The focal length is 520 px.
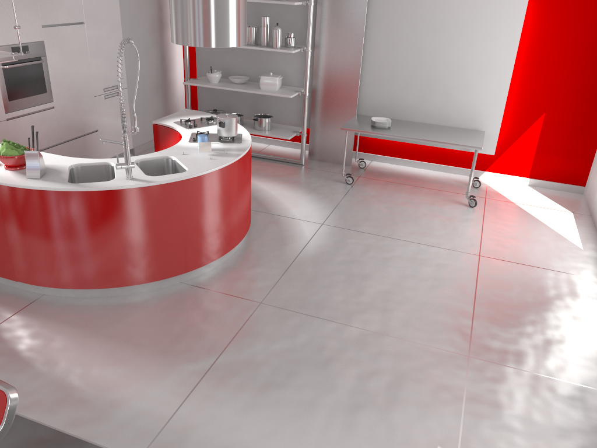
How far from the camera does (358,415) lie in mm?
2911

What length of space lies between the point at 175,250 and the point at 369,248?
178cm

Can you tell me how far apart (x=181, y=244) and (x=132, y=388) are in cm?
119

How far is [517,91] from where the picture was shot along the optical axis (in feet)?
19.9

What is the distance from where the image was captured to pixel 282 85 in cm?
672

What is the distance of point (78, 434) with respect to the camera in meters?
2.70

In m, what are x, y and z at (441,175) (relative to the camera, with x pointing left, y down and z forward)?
(-1.82, -0.61, 6.59)

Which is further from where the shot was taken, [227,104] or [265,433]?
[227,104]

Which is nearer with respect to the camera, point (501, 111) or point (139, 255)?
point (139, 255)

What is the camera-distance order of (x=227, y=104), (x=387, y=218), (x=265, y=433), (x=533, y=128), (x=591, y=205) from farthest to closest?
(x=227, y=104) → (x=533, y=128) → (x=591, y=205) → (x=387, y=218) → (x=265, y=433)

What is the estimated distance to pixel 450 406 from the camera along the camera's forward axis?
3.00 metres

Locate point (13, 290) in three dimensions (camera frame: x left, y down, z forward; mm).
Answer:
(2121, 496, 3843)

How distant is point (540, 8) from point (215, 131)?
3836 mm

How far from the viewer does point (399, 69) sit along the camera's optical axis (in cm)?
614

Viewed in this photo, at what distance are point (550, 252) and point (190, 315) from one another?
3.34m

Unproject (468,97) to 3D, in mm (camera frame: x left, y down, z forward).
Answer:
(-1969, -1469, 5989)

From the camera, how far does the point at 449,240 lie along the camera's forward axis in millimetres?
4942

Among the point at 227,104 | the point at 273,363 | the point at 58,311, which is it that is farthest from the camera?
the point at 227,104

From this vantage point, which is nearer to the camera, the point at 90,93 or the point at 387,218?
the point at 387,218

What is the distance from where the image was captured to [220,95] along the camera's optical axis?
7.09 metres

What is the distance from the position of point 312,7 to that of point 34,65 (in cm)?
300

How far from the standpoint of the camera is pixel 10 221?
356cm

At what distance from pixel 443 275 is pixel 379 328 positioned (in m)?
1.00
